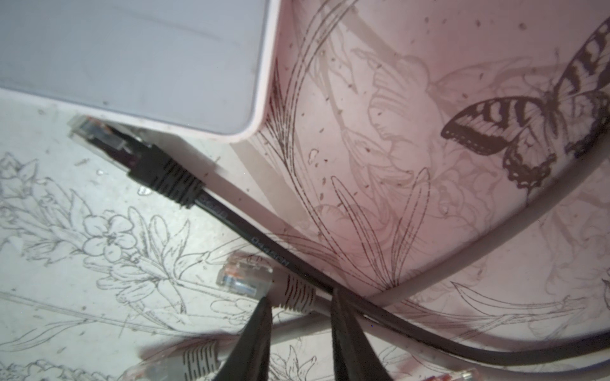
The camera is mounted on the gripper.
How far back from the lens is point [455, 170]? It's roughly 9.7 cm from the lens.
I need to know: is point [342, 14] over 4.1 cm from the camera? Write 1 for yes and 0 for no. 1
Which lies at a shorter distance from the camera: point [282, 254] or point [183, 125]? It looks like point [183, 125] is nearer.
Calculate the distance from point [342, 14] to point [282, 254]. It's about 9.1 cm.
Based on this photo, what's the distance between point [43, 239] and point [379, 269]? I'd say 14.8 cm.
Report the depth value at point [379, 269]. Looks like 10.7 cm.
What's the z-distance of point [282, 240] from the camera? Point [282, 240] sits about 9.9 cm away.
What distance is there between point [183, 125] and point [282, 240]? I get 6.0 cm.
